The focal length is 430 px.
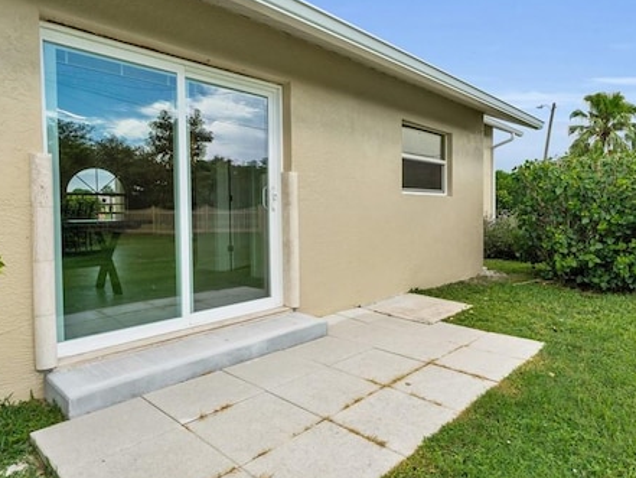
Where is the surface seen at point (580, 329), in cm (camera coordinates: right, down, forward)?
(280, 97, 430)

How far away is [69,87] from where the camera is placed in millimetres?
3368

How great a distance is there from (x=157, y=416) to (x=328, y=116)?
11.3 ft

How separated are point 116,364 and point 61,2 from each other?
2.56 m

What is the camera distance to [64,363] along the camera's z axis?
10.9 feet

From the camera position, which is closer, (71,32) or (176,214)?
(71,32)

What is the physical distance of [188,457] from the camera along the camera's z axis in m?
2.42

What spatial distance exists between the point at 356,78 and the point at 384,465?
4.38 meters

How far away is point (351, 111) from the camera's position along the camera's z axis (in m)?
5.23

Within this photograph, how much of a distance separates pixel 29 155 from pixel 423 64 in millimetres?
4226

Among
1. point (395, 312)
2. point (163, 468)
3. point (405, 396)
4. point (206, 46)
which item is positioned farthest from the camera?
point (395, 312)

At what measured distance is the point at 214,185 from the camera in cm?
419

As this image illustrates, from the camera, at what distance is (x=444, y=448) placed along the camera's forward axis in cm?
235

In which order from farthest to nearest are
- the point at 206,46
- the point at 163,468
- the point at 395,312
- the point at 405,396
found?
the point at 395,312 > the point at 206,46 > the point at 405,396 > the point at 163,468

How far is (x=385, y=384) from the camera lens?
321cm

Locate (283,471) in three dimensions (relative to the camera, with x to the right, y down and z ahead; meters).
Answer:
(-0.16, 1.16, 2.24)

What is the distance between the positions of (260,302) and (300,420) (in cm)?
196

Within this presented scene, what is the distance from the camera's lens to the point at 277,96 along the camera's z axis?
4.58 meters

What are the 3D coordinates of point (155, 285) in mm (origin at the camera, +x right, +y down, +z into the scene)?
(-1357, 383, 3885)

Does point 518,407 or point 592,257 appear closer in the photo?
point 518,407

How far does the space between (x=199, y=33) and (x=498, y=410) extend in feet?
12.4

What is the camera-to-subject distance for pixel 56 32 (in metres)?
3.26
